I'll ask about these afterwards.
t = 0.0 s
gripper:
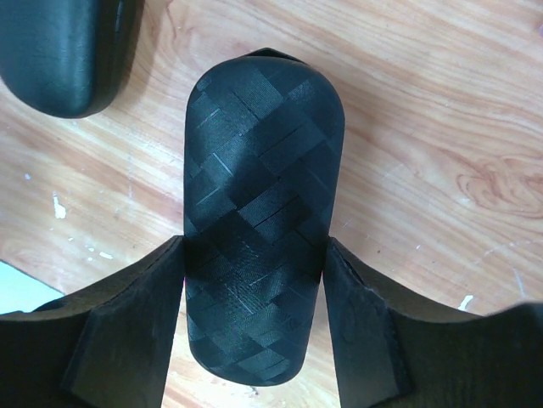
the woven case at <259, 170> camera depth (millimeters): 119
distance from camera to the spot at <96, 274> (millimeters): 225
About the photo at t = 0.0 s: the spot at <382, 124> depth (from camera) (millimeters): 162
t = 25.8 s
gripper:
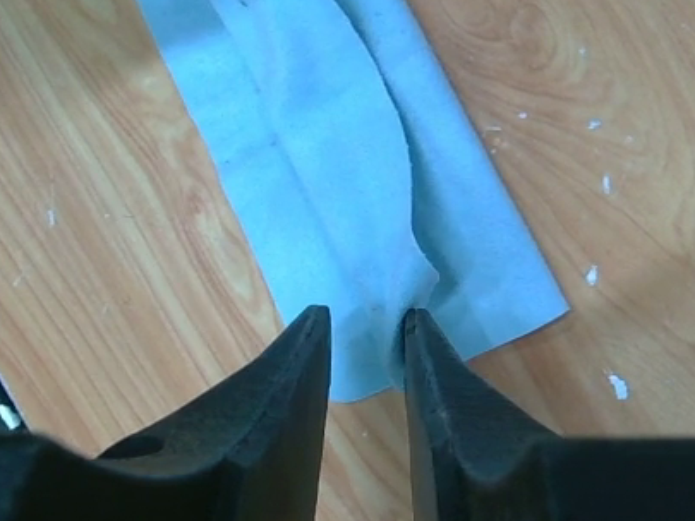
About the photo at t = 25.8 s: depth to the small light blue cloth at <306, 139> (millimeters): 161
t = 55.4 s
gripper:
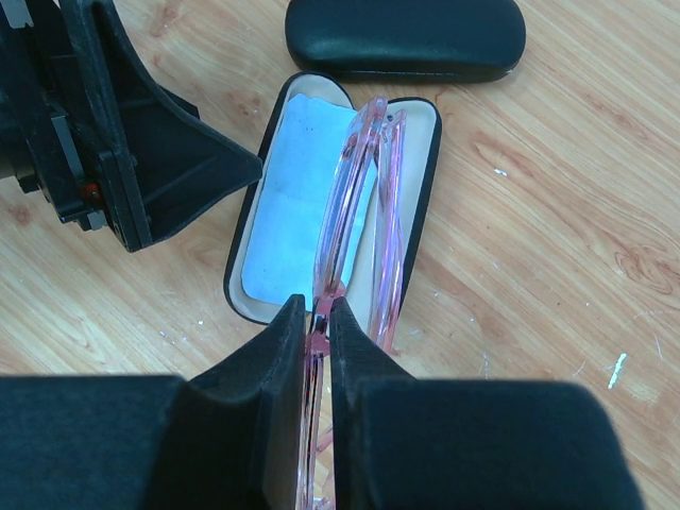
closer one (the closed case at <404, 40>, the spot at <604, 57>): closed case at <404, 40>
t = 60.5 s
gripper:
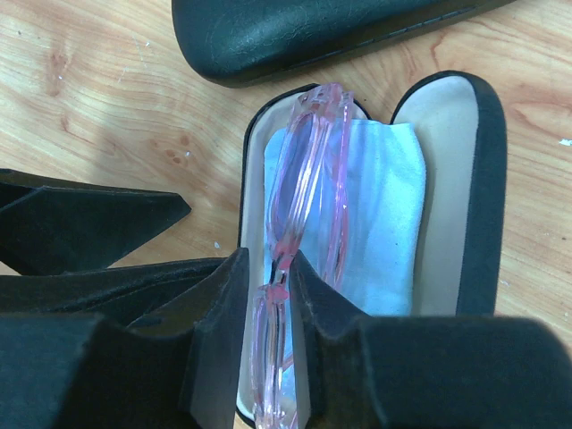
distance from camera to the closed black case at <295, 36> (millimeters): 136
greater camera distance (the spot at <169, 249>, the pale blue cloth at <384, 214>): spot at <169, 249>
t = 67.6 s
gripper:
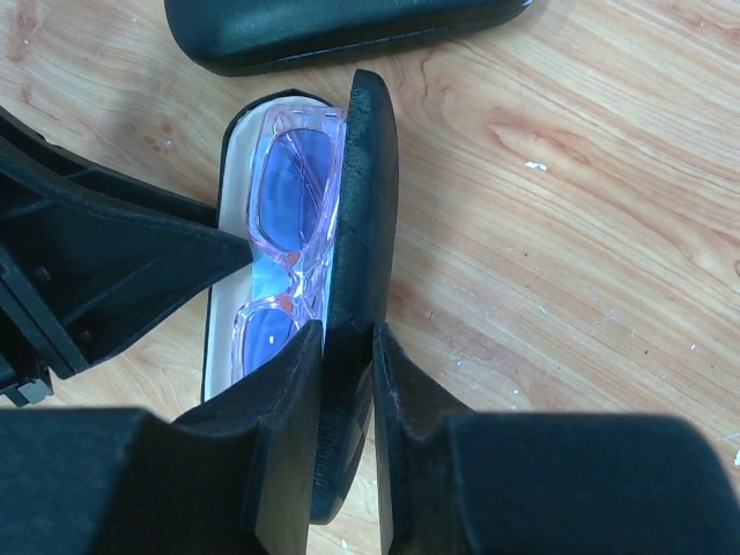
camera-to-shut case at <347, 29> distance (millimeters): 180
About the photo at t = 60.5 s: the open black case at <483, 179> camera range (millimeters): 97
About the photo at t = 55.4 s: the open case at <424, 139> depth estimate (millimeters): 262
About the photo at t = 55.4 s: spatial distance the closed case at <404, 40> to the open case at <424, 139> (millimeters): 65
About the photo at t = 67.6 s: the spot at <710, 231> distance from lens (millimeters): 199
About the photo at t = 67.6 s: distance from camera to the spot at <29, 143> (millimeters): 152
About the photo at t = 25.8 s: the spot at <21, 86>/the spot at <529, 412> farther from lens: spot at <21, 86>
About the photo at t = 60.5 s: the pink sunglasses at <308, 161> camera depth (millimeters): 145
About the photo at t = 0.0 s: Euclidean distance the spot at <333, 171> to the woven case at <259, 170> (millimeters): 28
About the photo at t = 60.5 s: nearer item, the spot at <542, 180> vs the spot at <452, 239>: spot at <452, 239>
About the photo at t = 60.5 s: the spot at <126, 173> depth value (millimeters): 196
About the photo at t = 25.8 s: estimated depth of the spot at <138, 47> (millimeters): 174
